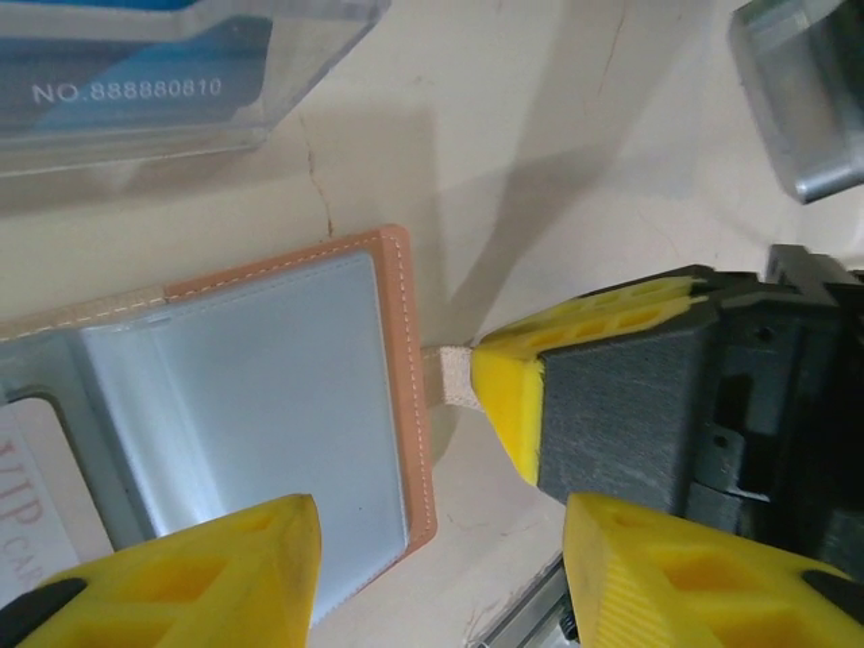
| required end effector move to reach the pale card at (20, 501) | left by 70 mm / up by 7 mm / back by 4 mm |
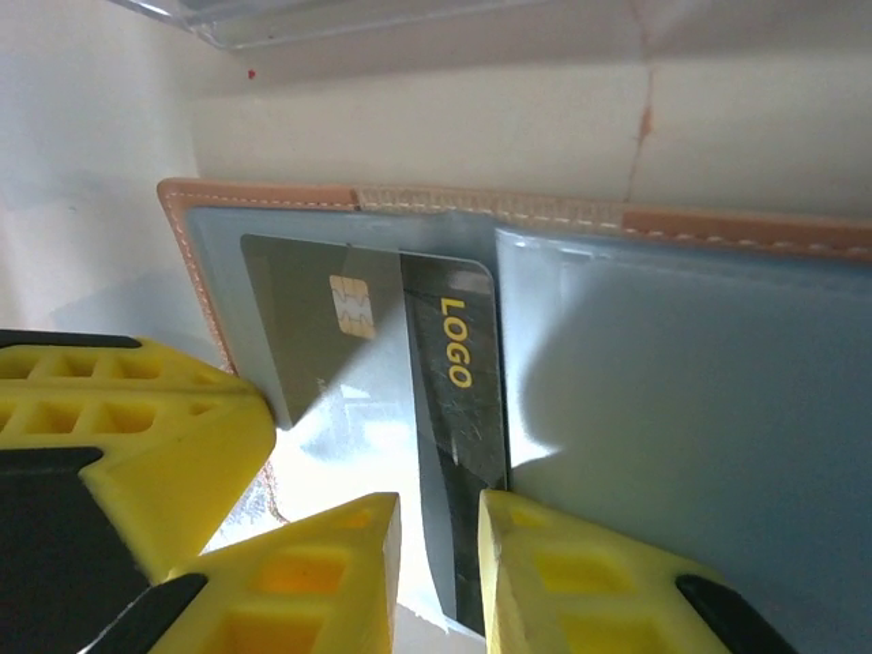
| required end effector move to reach the dark card at (457, 450) | right by 3 mm / up by 13 mm / forward by 3 mm |
